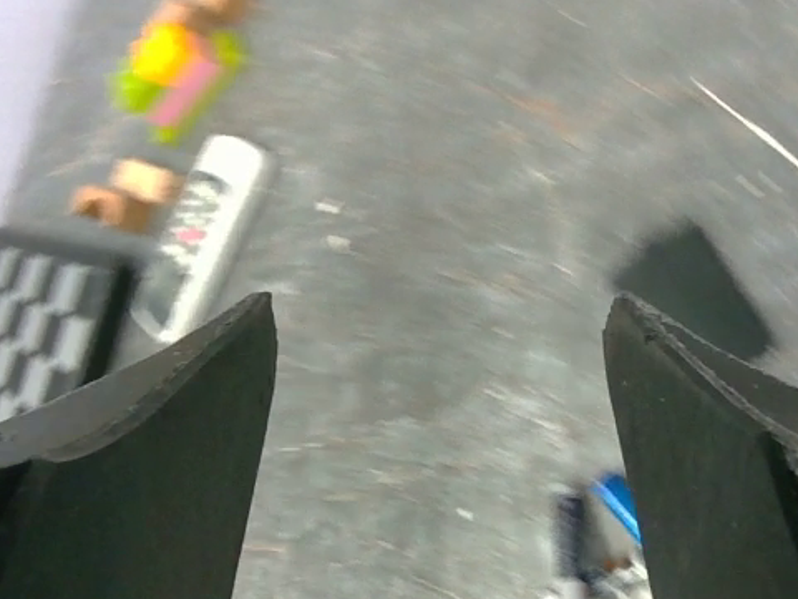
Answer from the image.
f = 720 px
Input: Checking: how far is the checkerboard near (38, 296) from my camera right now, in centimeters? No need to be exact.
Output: 56 centimeters.
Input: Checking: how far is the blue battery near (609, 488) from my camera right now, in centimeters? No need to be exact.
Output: 25 centimeters.
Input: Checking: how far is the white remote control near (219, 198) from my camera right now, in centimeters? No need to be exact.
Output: 45 centimeters.
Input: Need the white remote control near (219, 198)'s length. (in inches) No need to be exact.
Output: 5 inches.
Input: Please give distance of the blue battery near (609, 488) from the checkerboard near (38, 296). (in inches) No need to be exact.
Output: 19 inches.
